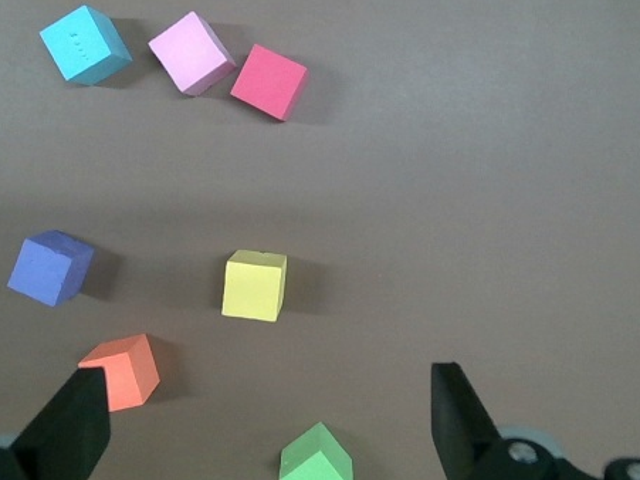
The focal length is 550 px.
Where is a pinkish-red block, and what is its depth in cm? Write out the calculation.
Position in the image: (270, 83)
Edges: (243, 68), (298, 95)
Span in pixels = √((298 - 243)² + (95 - 68)²) = 61 px
Actual span ≈ 6.3 cm
Distance from the camera = focal length × actual span / span in pixels = 550 × 6.3 / 61 = 56.8 cm
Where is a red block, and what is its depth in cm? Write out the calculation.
Position in the image: (131, 374)
Edges: (110, 341), (129, 406)
Span in pixels = √((129 - 110)² + (406 - 341)²) = 68 px
Actual span ≈ 7.9 cm
Distance from the camera = focal length × actual span / span in pixels = 550 × 7.9 / 68 = 63.9 cm
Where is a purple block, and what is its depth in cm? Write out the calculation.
Position in the image: (53, 262)
Edges: (37, 300), (65, 234)
Span in pixels = √((65 - 37)² + (300 - 234)²) = 72 px
Actual span ≈ 7.9 cm
Distance from the camera = focal length × actual span / span in pixels = 550 × 7.9 / 72 = 60.3 cm
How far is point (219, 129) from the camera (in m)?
0.633
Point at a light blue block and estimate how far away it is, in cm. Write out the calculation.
Position in the image: (87, 48)
Edges: (67, 14), (104, 77)
Span in pixels = √((104 - 67)² + (77 - 14)²) = 73 px
Actual span ≈ 7.4 cm
Distance from the camera = focal length × actual span / span in pixels = 550 × 7.4 / 73 = 55.8 cm
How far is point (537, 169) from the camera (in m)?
0.609
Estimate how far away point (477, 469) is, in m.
0.102
